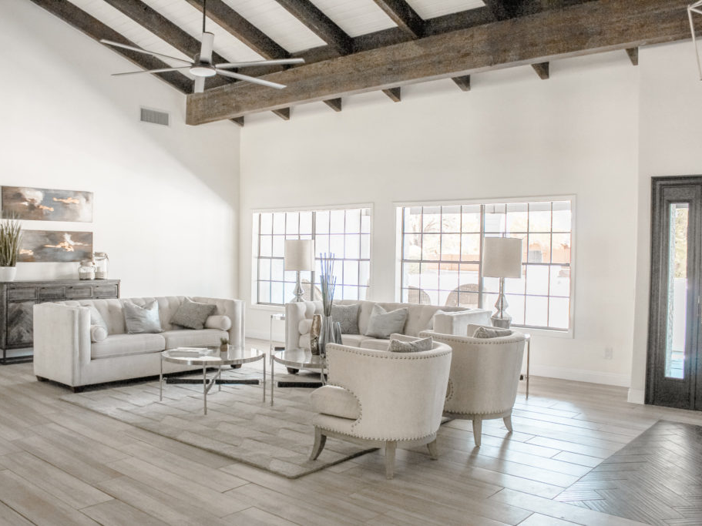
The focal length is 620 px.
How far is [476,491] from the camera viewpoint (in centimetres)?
373

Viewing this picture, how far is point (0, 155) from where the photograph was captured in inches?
304

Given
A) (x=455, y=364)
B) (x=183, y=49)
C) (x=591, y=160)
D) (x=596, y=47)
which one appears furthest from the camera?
(x=183, y=49)

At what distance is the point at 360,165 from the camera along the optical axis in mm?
8927

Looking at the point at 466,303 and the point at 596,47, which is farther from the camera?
the point at 466,303

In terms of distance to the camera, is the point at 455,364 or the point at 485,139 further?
the point at 485,139

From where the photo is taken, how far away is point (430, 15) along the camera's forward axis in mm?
6794

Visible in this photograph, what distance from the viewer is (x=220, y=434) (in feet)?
15.4

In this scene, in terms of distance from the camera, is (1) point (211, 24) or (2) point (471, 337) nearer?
(2) point (471, 337)

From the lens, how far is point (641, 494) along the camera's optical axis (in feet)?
12.3

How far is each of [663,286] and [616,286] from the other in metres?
0.88

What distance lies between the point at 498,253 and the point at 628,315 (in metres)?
1.68

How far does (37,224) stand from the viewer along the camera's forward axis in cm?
805

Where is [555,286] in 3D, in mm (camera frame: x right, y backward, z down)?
(2401, -7366, 280)

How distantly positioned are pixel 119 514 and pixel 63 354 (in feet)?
10.5

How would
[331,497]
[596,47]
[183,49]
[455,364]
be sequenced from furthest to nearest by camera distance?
1. [183,49]
2. [596,47]
3. [455,364]
4. [331,497]

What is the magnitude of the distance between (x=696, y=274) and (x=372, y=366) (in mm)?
3653

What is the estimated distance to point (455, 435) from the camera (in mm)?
4894

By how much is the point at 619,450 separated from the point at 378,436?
1.90 metres

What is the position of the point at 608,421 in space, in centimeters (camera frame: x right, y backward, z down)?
(220, -538, 136)

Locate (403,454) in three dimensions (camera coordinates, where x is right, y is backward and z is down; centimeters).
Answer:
(37, -442, 136)

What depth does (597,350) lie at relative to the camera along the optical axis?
697cm

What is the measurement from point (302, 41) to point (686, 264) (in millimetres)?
5096
